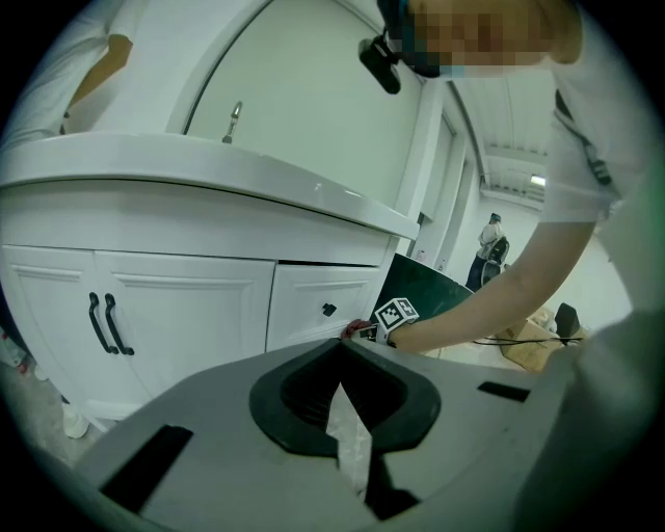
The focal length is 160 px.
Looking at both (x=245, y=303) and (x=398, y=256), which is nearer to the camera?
(x=245, y=303)

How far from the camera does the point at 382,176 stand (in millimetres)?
1125

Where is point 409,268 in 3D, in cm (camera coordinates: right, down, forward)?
(28.8, 1.9, 56.7)

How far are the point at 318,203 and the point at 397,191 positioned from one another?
4.435 feet

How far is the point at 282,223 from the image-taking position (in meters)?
0.231

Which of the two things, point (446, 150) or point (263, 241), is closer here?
point (263, 241)

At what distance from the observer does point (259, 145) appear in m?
0.612

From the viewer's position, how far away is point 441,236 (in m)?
1.903

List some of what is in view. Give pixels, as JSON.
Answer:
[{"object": "tap", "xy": [236, 120]}]

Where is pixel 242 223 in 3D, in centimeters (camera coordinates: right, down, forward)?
(-12.8, -5.5, 19.7)

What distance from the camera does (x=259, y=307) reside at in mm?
258

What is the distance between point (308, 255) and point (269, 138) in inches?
29.44

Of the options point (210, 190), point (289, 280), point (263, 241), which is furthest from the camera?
point (289, 280)

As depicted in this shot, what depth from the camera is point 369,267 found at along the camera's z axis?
16.22 inches

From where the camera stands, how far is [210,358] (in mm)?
226

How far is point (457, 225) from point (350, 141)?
2537 mm

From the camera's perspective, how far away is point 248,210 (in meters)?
0.195

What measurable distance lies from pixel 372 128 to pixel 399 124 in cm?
36.7
